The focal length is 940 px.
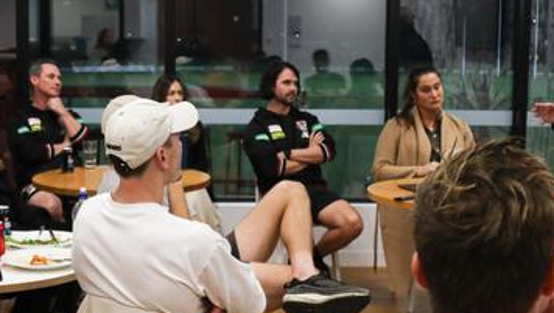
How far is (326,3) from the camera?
6310 mm

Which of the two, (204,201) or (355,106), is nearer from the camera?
(204,201)

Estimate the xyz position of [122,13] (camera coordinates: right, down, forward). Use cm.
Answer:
(-103, -95, 628)

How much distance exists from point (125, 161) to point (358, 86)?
3.93 m

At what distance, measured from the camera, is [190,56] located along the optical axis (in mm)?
6235

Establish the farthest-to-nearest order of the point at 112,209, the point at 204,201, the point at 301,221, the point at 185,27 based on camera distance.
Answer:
the point at 185,27, the point at 204,201, the point at 301,221, the point at 112,209

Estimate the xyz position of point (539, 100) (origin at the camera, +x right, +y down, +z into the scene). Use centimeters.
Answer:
(174, -37, 628)

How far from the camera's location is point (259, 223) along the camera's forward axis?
150 inches

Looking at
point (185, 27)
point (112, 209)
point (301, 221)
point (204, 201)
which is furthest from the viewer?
point (185, 27)

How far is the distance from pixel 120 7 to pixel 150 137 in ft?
12.9

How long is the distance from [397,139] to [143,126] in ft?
9.69

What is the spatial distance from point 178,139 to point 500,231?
176cm

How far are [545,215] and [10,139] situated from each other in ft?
15.1

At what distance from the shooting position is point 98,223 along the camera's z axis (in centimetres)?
245

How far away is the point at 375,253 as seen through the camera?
5.84 metres

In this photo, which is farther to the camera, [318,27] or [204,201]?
[318,27]

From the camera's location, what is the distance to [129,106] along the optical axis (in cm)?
261

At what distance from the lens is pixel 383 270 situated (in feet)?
19.9

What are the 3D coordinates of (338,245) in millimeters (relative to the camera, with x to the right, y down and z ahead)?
(336, 486, 5159)

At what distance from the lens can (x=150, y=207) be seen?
2.42 m

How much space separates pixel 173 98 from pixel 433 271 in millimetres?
4410

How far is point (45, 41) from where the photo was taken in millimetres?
6227

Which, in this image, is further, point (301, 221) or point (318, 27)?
point (318, 27)
